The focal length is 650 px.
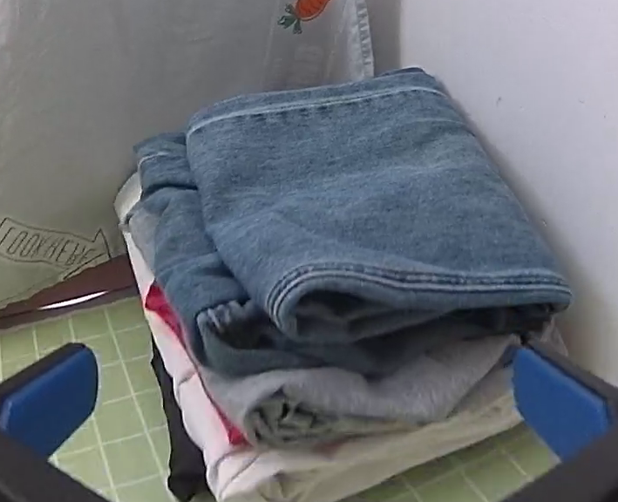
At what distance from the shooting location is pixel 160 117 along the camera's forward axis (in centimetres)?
56.5

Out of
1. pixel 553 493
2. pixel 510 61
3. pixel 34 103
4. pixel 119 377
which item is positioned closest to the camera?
pixel 553 493

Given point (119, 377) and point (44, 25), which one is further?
point (119, 377)

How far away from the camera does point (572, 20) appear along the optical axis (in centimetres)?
37.2

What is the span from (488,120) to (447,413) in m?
0.233

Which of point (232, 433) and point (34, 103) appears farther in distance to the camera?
point (34, 103)

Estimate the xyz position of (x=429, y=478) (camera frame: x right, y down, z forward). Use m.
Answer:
(0.085, 0.164, 0.440)

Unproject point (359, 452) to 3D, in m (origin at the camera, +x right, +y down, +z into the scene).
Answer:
(0.029, 0.119, 0.367)

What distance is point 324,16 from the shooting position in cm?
58.3

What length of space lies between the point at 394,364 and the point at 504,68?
0.236 meters

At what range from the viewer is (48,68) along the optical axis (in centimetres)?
47.9

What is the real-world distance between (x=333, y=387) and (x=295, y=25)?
0.371 m

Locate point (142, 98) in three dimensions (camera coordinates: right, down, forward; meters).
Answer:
(-0.147, -0.132, 0.545)

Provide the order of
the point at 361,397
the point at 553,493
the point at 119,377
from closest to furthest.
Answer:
1. the point at 553,493
2. the point at 361,397
3. the point at 119,377

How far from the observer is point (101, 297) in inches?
25.50

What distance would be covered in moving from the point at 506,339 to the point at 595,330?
0.304ft

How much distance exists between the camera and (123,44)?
0.503m

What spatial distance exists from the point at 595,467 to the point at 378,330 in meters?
0.280

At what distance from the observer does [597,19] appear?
0.352 m

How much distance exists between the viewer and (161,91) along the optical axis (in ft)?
1.808

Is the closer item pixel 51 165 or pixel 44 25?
pixel 44 25

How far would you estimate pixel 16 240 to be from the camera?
0.548 meters
